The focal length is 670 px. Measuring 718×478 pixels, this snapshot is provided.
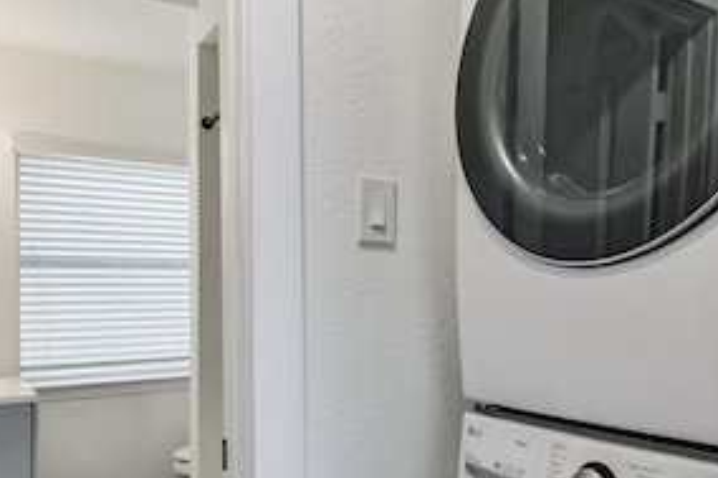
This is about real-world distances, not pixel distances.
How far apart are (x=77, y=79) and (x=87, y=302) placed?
3.76ft

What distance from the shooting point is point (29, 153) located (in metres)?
3.42

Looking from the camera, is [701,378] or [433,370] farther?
[433,370]

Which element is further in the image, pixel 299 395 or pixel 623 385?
pixel 299 395

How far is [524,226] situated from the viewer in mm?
872

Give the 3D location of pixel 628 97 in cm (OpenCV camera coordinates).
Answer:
(31, -16, 77)

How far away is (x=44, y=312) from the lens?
3444 millimetres

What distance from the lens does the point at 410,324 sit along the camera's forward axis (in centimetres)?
118

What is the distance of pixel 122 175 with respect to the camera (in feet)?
12.3

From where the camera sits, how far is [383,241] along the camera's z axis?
1.16 meters

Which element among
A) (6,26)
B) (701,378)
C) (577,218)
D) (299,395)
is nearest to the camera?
(701,378)

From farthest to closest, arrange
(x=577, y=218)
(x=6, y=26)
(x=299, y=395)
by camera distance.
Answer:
1. (x=6, y=26)
2. (x=299, y=395)
3. (x=577, y=218)

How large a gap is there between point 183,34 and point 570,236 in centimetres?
280

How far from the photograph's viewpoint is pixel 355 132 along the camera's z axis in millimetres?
1155

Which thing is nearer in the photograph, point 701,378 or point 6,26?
point 701,378

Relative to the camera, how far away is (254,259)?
41.6 inches

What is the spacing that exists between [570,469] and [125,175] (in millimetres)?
3385

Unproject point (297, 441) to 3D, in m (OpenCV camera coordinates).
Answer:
(-0.10, 0.32, 1.05)

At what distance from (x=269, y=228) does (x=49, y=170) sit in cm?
285

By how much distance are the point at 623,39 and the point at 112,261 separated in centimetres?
335

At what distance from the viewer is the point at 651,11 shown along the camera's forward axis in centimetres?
76

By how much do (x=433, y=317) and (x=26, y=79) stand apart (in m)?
2.99

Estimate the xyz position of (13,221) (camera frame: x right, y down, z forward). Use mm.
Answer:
(-1685, -70, 3384)
